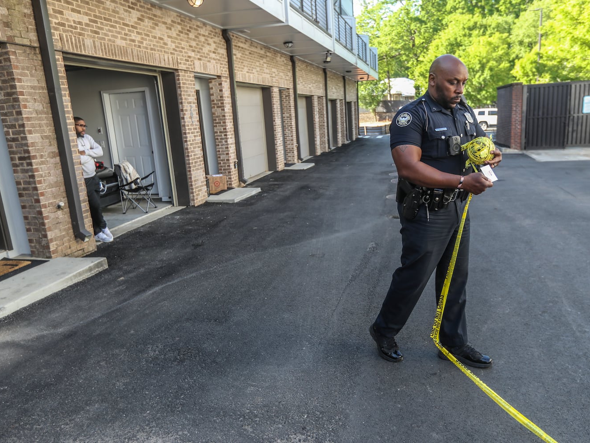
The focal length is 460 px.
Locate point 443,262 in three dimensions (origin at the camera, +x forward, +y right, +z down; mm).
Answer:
(3113, 1020, 284)

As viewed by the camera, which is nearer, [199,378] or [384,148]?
[199,378]

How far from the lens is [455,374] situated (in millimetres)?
3046

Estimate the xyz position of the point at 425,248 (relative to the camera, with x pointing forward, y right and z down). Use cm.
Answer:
(289, 83, 17)

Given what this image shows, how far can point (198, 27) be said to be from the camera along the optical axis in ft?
30.4

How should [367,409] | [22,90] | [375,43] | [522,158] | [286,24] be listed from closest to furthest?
[367,409], [22,90], [286,24], [522,158], [375,43]

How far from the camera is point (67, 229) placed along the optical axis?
19.5 ft

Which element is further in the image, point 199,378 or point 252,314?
point 252,314

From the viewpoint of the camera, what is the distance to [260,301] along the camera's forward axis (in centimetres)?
442

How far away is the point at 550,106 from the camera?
1631 centimetres

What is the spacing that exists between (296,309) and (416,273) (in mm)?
1536

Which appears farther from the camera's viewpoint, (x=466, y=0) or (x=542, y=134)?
(x=466, y=0)

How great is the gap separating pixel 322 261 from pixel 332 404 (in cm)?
279

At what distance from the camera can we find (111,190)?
8512mm

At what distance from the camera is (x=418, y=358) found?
10.7 ft

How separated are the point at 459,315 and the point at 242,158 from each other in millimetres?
8834

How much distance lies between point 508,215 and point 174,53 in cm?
645

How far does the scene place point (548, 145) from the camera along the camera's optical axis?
1669 centimetres

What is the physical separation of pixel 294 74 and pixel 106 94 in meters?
7.65

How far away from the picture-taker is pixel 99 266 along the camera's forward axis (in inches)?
217

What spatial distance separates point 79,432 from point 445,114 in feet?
9.49

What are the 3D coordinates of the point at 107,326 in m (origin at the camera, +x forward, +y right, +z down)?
(4.04, -1.62, 0.91)

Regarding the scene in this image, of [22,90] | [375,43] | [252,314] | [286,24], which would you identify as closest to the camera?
[252,314]
